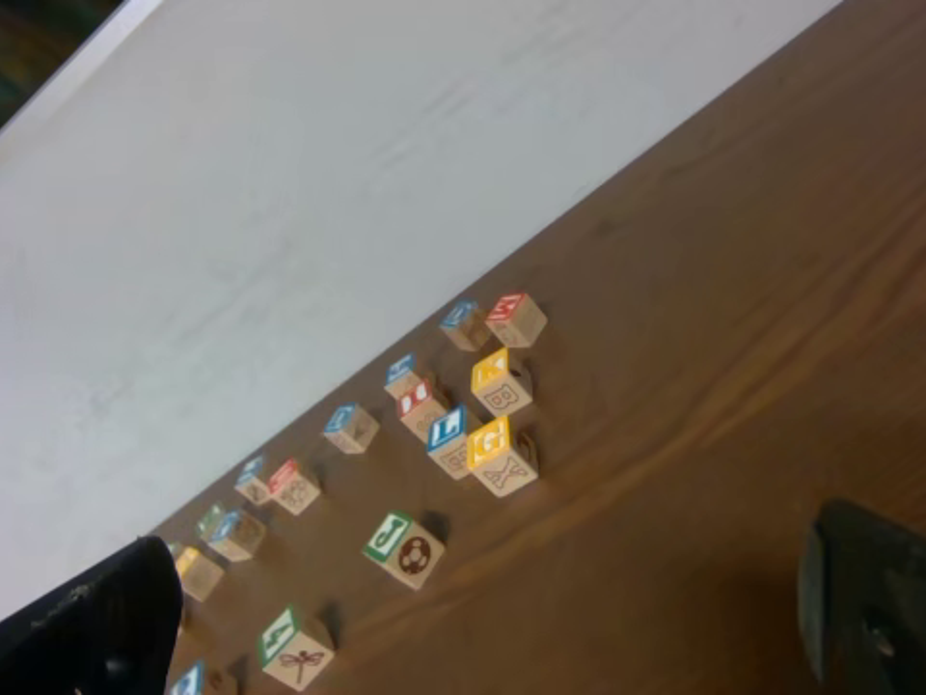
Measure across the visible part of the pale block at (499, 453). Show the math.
Actual span ≈ 4.2 cm
Edge pixels: (485, 424), (517, 490)
Apparent span = sqrt((517 - 485)^2 + (490 - 424)^2) = 73 px
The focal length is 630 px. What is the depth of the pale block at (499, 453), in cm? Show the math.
Distance = focal length * actual span / apparent span = 630 * 4.2 / 73 = 36.2 cm
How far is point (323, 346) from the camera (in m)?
0.639
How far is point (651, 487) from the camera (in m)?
0.306
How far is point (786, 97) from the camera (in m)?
0.496
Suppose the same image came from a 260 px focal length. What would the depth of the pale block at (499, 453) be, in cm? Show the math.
Distance = focal length * actual span / apparent span = 260 * 4.2 / 73 = 15.0 cm
